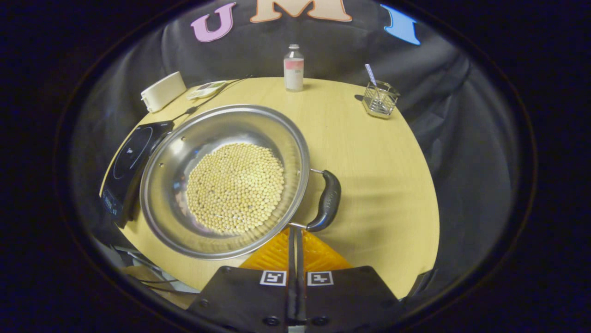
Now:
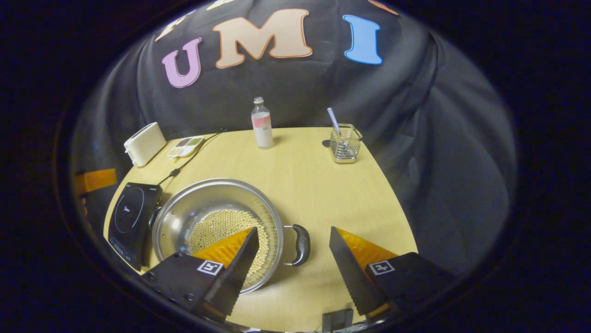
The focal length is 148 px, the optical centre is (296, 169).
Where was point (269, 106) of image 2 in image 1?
[304, 54]
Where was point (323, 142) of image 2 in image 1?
[355, 96]
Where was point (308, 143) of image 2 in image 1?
[340, 94]
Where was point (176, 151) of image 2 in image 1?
[196, 94]
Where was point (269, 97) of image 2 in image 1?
[305, 48]
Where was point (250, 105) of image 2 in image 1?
[283, 53]
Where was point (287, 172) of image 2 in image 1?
[317, 114]
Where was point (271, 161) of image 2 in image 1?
[300, 103]
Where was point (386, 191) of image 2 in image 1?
[417, 153]
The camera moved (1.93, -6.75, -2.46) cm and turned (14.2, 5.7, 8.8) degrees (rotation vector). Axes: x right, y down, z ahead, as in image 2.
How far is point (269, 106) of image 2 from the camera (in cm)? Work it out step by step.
Match in image 1: (304, 54)
Lens distortion: too large to triangulate
Depth: about 48.0 cm
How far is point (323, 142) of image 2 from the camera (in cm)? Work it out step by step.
Match in image 1: (355, 96)
Lens distortion: too large to triangulate
Depth: about 44.6 cm
